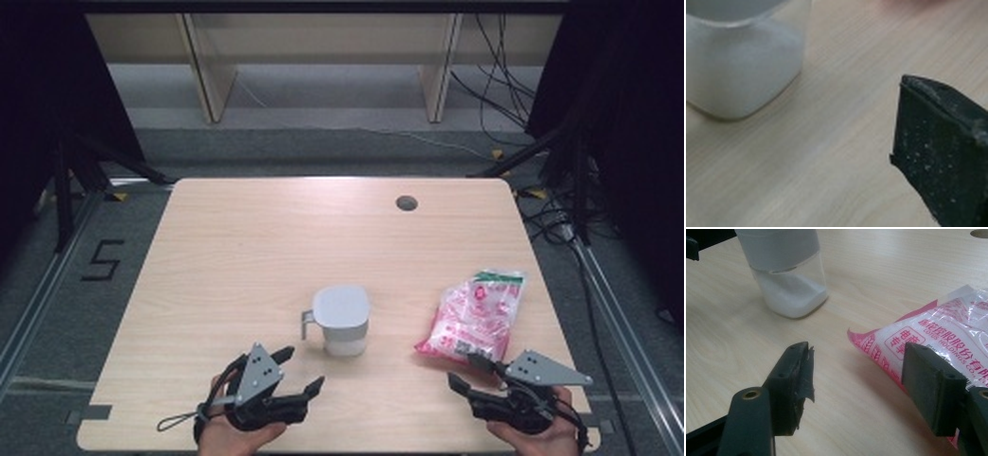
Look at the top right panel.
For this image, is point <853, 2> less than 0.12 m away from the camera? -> nope
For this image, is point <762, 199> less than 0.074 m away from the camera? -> nope
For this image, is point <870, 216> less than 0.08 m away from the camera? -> nope
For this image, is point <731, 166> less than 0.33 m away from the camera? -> yep
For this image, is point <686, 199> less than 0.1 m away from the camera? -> nope
